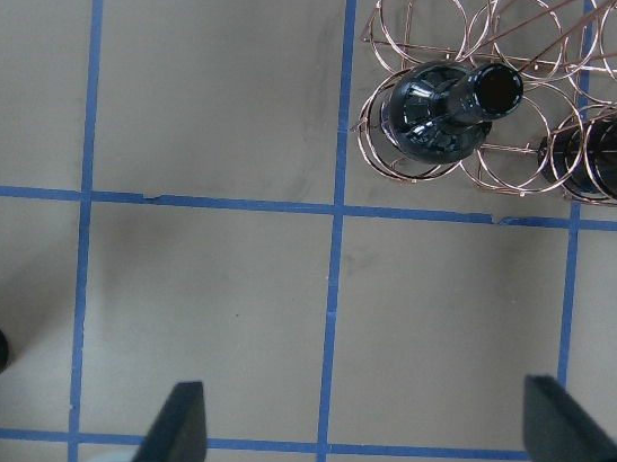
Question: teleop check: sideways distance from claw to the bottle at pixel x=443, y=106?
Answer: Looks like 6.2 cm to the right.

Question: Where does the bottle at pixel x=443, y=106 lie vertically with respect to the gripper's line of approach, according to the wrist camera?
Answer: The bottle at pixel x=443, y=106 is 9.5 cm up.

Question: Quick one: depth of the bottle at pixel x=443, y=106?
Answer: I'd say 31.9 cm.

